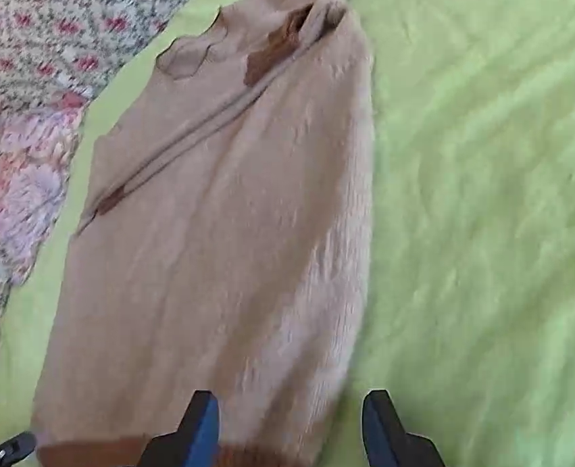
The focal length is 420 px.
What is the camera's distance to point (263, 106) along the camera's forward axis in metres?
0.30

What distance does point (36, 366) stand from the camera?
1.501 feet

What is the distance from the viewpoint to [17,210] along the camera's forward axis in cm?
73.5

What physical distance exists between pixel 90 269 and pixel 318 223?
14.05 inches

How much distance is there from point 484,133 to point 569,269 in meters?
0.07

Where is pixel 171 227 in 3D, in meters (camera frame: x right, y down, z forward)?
(-0.095, -0.006, 0.336)

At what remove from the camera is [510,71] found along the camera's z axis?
14.6 cm

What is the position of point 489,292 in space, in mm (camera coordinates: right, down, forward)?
(58, 15, 108)

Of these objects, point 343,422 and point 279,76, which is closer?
point 343,422

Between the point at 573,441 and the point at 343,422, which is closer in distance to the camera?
the point at 573,441

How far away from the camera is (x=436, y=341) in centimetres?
11.4

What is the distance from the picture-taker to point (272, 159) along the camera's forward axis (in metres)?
0.24

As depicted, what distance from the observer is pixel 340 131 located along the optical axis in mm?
192

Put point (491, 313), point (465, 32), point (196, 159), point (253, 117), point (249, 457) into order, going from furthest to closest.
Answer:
point (196, 159) → point (253, 117) → point (465, 32) → point (249, 457) → point (491, 313)

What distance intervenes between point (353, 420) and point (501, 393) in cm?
4.9

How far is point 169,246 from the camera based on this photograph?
0.32 meters

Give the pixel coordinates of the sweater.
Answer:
[239,241]

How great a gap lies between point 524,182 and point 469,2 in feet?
0.47
